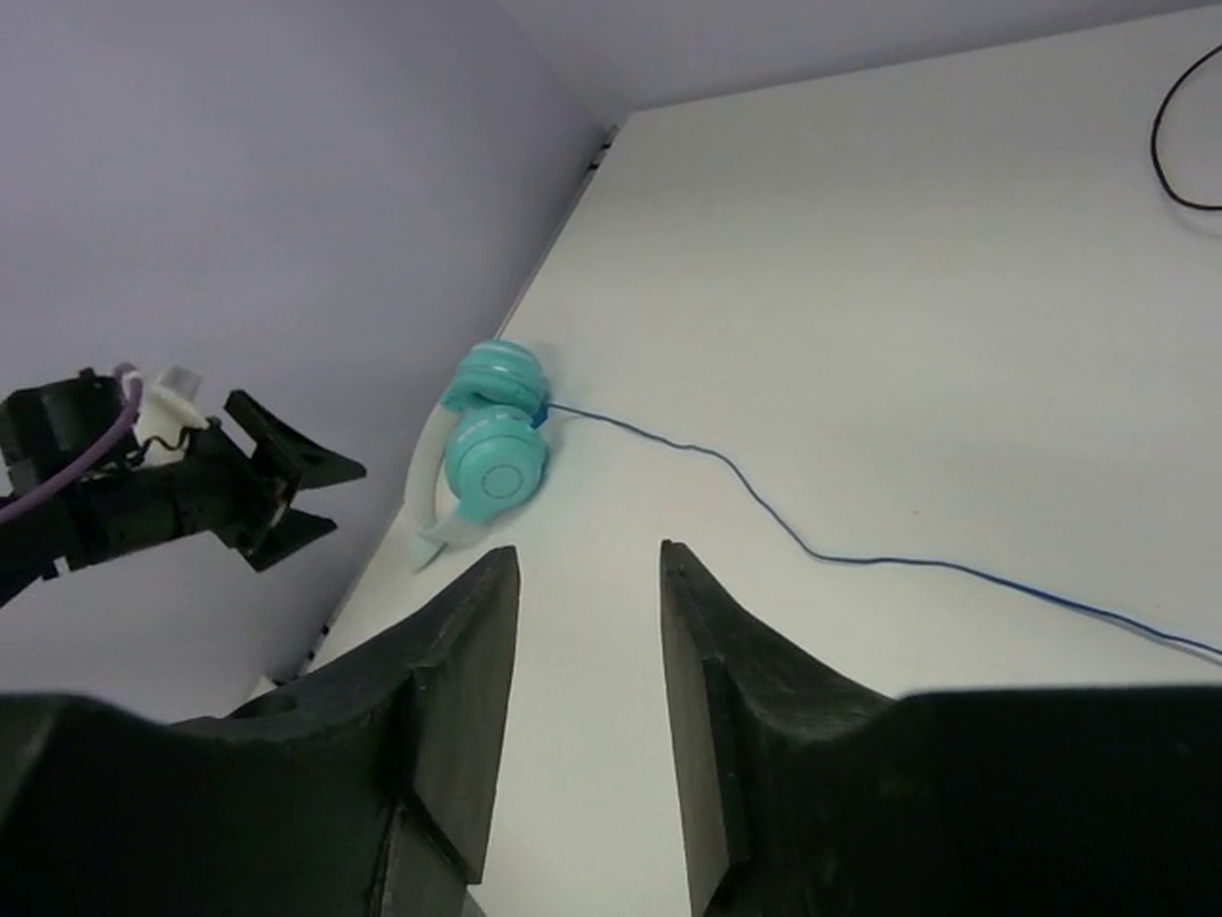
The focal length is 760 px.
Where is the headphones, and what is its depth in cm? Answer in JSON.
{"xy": [482, 438], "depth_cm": 60.5}
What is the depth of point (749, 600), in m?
0.463
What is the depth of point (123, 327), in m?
0.647
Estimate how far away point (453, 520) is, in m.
0.687
